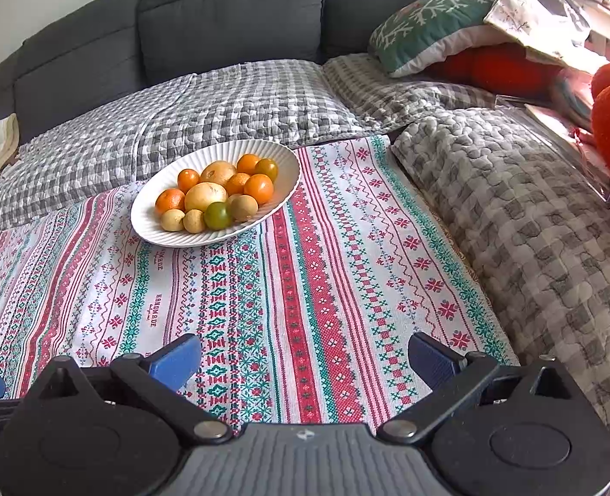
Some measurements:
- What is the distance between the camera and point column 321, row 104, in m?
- Estimated at 0.486 meters.
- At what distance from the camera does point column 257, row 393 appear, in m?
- Looks like 0.219 meters.
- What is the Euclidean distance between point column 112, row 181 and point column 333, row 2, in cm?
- They're about 75.7 centimeters apart.
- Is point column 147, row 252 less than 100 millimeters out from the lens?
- No
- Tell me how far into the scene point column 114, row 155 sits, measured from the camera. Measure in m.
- Close to 0.455 meters.
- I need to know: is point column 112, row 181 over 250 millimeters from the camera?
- Yes
